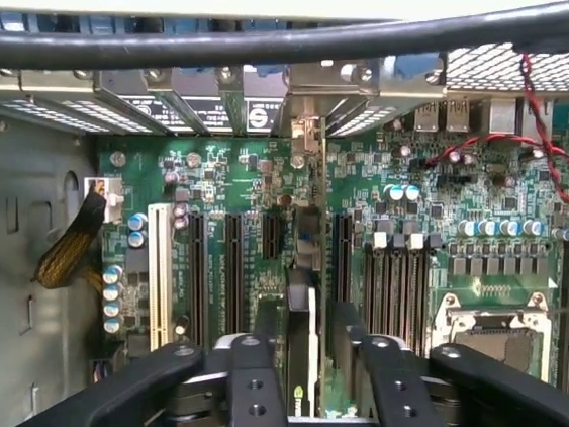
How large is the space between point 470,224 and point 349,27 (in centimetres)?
18.5

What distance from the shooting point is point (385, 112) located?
0.473 feet

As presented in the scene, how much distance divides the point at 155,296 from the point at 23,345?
0.214 ft

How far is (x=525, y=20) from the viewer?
0.076 metres

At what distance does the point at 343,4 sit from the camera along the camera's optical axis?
0.241 ft

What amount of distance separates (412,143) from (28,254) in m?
0.201

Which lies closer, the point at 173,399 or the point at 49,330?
the point at 173,399

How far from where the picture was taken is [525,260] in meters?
0.236

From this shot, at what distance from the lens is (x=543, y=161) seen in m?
0.239

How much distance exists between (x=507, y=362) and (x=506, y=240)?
0.076m

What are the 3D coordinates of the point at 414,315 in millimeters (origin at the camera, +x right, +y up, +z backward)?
(77, -60, -237)

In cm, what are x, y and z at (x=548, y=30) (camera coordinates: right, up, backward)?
(5.2, 3.6, -7.8)

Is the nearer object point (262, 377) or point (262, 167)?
point (262, 377)

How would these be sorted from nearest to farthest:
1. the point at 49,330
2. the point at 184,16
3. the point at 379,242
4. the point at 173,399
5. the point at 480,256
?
the point at 184,16 < the point at 173,399 < the point at 49,330 < the point at 379,242 < the point at 480,256

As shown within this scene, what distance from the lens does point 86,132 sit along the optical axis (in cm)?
19.8

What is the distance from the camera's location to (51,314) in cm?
18.2

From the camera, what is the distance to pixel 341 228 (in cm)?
22.4

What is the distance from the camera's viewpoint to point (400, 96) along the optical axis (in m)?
0.119

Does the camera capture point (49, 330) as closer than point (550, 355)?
Yes

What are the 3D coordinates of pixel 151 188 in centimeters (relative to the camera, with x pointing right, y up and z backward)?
(-7.5, 1.4, -22.1)

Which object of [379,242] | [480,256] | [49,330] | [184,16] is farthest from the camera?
[480,256]

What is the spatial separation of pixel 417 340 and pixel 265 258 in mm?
103

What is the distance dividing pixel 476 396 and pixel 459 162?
0.168m
